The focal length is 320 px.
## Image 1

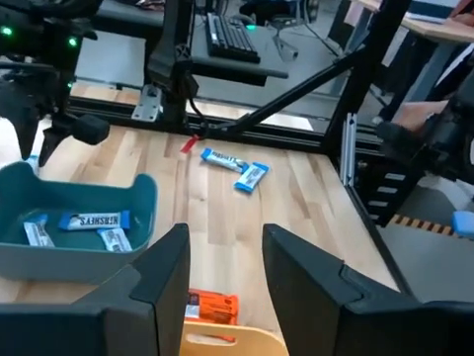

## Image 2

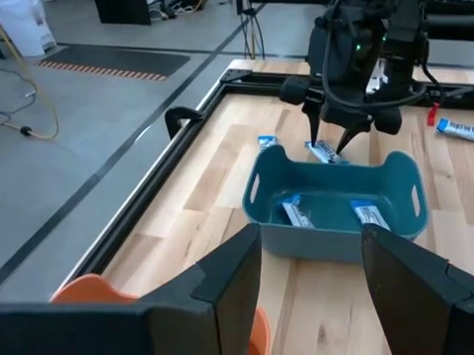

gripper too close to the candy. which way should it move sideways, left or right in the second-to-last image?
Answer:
right
